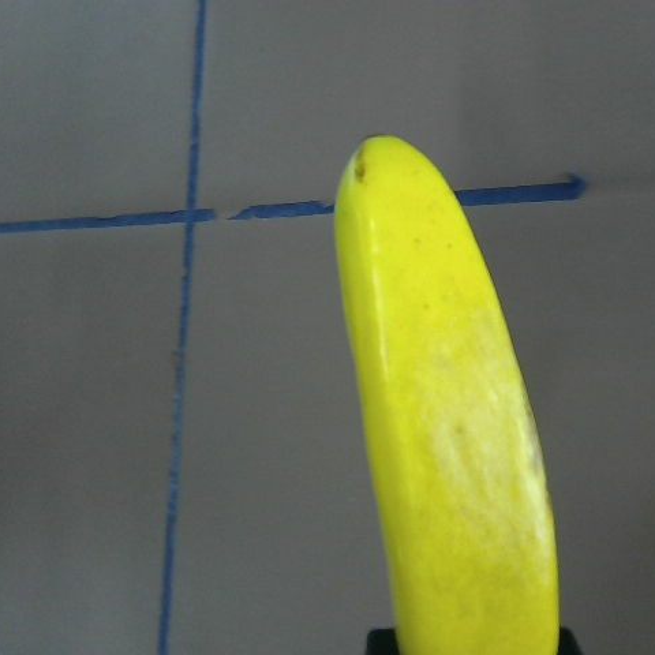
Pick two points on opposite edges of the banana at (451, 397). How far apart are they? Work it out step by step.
Physical size ≈ 3.4 cm
Edge pixels: (362, 412), (523, 385)
Size in pixels = √((523 − 362)² + (412 − 385)²) = 163 px
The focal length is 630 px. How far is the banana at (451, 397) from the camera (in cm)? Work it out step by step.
Distance from the camera = focal length × physical size ÷ size in pixels = 630 × 3.4 ÷ 163 = 13.1 cm
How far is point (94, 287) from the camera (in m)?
0.549
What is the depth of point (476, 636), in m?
0.117
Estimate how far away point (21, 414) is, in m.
0.585
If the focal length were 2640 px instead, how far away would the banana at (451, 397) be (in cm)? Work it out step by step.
Distance from the camera = focal length × physical size ÷ size in pixels = 2640 × 3.4 ÷ 163 = 55.1 cm
